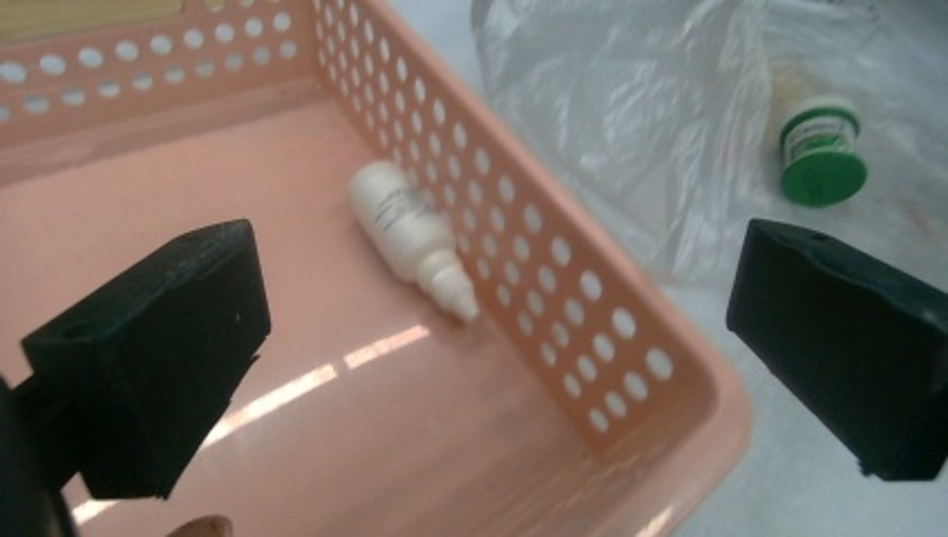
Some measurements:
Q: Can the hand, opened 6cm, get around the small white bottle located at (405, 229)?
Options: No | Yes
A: Yes
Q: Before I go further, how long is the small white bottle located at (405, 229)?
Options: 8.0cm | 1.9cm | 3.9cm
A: 8.0cm
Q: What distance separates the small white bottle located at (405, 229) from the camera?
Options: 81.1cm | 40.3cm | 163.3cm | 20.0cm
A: 20.0cm
